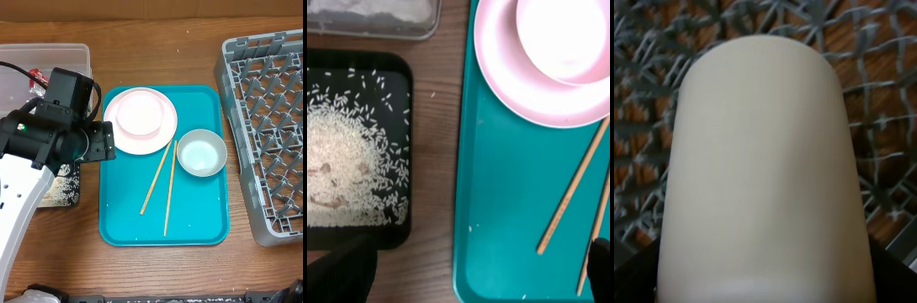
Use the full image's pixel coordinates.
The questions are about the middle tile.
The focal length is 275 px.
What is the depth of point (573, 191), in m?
0.311
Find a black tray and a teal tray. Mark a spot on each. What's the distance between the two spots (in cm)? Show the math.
Black tray: at (395, 76), depth ≈ 28.3 cm
Teal tray: at (500, 210), depth ≈ 30.9 cm
Gap across the image ≈ 18.1 cm
Depth gap = 30.9 − 28.3 = 2.6 cm
Total distance = √(gap across the image² + depth gap²) = √(18.1² + 2.6²) = 18.3 cm
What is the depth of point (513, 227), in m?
0.313
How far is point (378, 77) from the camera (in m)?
0.282
